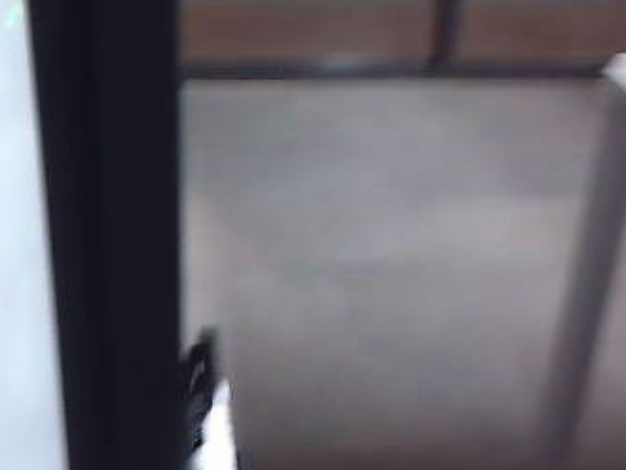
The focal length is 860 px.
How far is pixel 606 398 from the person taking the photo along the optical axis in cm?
167.8

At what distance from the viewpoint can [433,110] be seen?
292.2 cm

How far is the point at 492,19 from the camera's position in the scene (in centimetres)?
308.4

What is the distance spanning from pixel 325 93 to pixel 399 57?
312 mm

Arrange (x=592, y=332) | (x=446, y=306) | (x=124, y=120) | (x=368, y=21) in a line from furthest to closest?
(x=368, y=21), (x=446, y=306), (x=592, y=332), (x=124, y=120)

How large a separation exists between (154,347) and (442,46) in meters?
2.996

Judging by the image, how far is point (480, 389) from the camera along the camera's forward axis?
1.675m

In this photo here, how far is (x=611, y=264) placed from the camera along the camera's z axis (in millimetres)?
1129

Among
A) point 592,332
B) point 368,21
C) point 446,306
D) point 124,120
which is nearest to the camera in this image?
point 124,120

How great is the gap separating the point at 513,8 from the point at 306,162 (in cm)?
107.5

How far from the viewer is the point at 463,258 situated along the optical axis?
2.089m

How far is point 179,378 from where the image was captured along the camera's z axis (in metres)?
0.238

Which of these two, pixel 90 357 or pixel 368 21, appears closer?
pixel 90 357

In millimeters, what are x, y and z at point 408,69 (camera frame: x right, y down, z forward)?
(340, -594, 3120)

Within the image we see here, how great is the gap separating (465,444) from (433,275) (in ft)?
1.757

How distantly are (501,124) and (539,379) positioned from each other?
1.310 meters

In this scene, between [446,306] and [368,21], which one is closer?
[446,306]

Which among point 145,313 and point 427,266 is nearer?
point 145,313

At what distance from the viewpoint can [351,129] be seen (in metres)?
2.747

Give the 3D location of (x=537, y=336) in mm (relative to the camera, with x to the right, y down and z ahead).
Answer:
(455, 206, 1839)

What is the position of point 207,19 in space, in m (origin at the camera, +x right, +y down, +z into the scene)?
(-0.362, -0.745, 2.934)

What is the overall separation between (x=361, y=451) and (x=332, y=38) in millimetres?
1861

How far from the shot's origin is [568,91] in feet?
10.382
